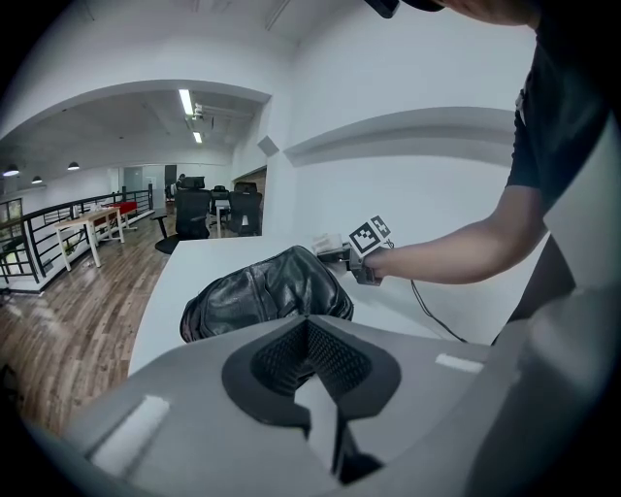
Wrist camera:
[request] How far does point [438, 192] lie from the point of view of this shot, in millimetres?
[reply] Close to 508 mm.
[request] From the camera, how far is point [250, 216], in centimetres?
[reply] About 223.9 cm from the camera.
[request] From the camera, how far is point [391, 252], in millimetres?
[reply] 299 mm from the camera.
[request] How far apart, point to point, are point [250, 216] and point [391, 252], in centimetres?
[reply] Around 227.2 cm.
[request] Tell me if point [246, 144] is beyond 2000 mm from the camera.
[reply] Yes
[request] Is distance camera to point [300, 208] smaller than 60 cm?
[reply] No
